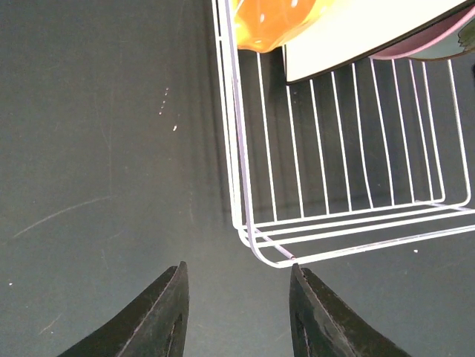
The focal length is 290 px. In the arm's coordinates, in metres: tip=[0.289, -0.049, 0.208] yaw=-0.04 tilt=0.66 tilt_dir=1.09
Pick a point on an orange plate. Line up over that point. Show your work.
Orange plate: at (274, 22)
Spot straight below the gripper: (177, 241)
Error right in the image ≈ 0.060 m
Error up in the image ≈ 0.178 m
Image right, in the arm's axes = (cos(yaw), sin(yaw)) = (cos(-0.04), sin(-0.04)) = (0.999, -0.040)
Image up, in the arm's axes = (-sin(yaw), cos(yaw)) = (0.040, 0.999)
Move = error right × image right + error up × image up = 0.060 × (0.999, -0.040) + 0.178 × (0.040, 0.999) = (0.067, 0.175) m
New position = tip + move = (0.289, -0.049) + (0.067, 0.175) = (0.356, 0.126) m
Distance to move = √(0.067² + 0.175²) = 0.187 m
Lined up already (within 0.02 m)? 0.187 ≥ 0.02, so no
